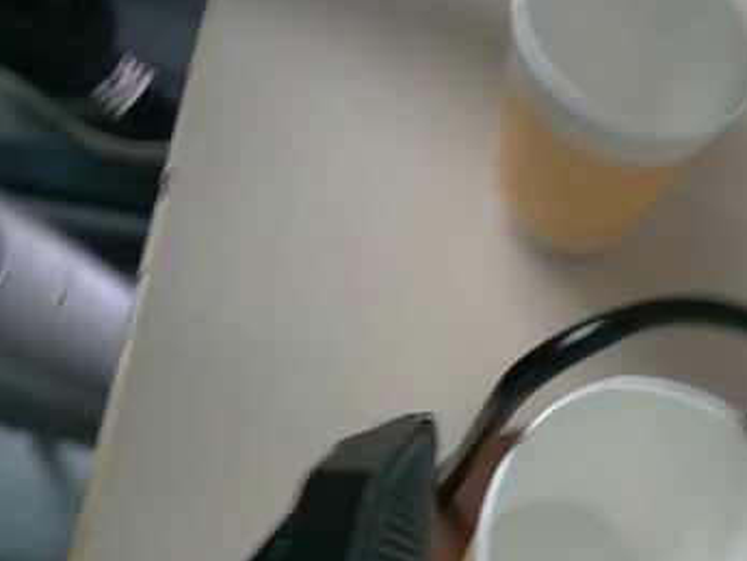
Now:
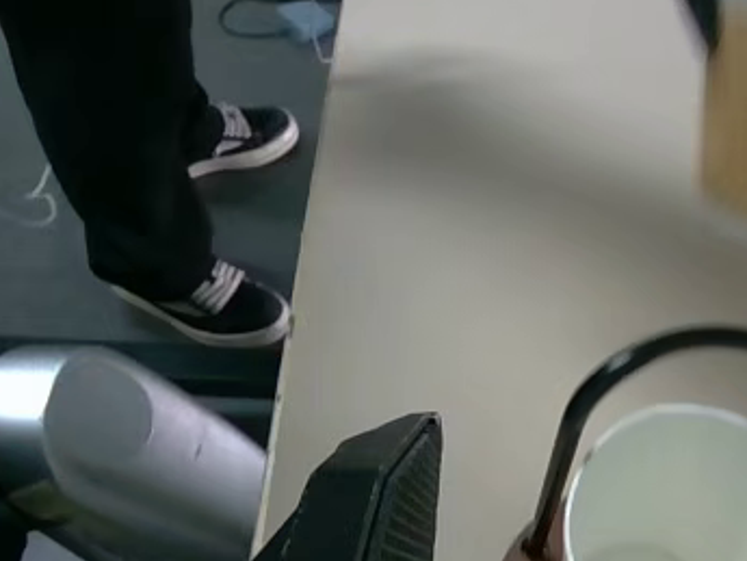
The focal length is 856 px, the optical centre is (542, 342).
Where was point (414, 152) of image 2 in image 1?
out of view
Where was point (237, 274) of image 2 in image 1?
[145, 75]
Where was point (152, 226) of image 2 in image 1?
[43, 7]
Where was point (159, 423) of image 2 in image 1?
[12, 266]
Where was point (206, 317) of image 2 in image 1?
[106, 120]
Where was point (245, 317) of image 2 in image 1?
[152, 125]
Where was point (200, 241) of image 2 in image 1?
[101, 32]
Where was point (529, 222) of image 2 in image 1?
[479, 85]
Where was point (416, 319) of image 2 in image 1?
[328, 192]
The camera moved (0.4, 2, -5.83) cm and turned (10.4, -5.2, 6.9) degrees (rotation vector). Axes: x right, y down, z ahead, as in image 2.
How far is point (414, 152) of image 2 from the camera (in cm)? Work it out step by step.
Same point in image 1: out of view, so can't triangulate
Depth ≈ 41.4 cm
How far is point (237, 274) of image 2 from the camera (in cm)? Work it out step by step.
Same point in image 1: (145, 75)
Lens distortion: small
Without the rotation = (145, 75) rotated by (-10.4, 5.2, -6.9) degrees = (229, 285)
Shift in y = 285 - 274 = 11 px
Pixels from centre = 285 - 342 = -57 px
Depth = (focal length × move down - pixels from centre × move ahead) / shift = (856 × 2 - (-57) × (-5.83)) / 11 = (1712 - 332.31) / 11 = 1379.69 / 11 = 125.4 cm
